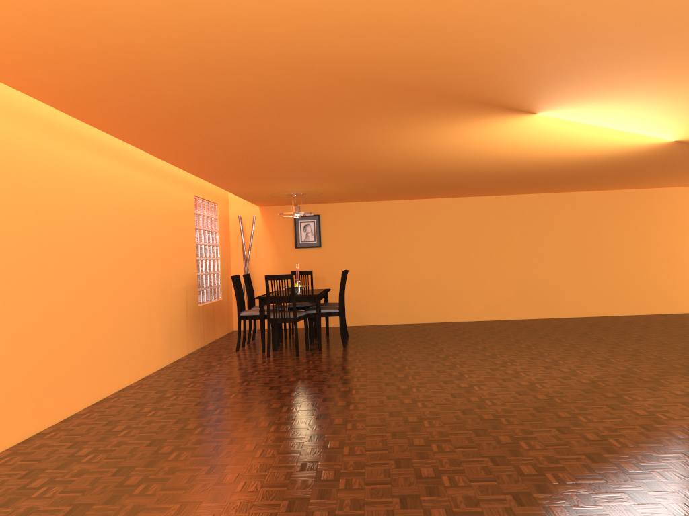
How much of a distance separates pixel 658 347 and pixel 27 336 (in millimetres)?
5075

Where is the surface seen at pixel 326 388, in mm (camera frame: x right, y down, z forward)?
(-128, 934, 4280)

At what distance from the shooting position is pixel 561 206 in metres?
8.15

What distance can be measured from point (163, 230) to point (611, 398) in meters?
4.04

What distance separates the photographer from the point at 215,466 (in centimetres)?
270

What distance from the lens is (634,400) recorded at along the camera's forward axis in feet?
11.7

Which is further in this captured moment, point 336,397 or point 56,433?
point 336,397

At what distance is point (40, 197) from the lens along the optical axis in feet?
11.6

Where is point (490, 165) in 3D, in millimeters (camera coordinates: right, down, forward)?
(1324, -837, 5398)

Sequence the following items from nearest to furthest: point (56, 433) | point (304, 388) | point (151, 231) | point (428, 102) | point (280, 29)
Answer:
point (280, 29)
point (428, 102)
point (56, 433)
point (304, 388)
point (151, 231)

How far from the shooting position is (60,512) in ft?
7.42

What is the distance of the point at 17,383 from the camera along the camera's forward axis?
322cm

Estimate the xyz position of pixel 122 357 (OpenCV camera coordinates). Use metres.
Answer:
(-1.71, 0.76, 4.59)

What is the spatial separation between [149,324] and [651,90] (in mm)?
4151

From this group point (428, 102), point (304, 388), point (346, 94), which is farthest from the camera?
point (304, 388)

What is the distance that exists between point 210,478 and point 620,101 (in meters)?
2.84

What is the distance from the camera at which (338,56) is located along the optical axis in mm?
2351

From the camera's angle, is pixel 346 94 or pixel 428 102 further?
pixel 428 102

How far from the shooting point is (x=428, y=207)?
8.23 meters

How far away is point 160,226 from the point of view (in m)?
5.55

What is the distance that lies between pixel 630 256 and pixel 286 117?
21.2 ft

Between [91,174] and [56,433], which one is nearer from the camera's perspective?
[56,433]

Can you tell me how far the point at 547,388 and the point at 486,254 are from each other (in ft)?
14.3
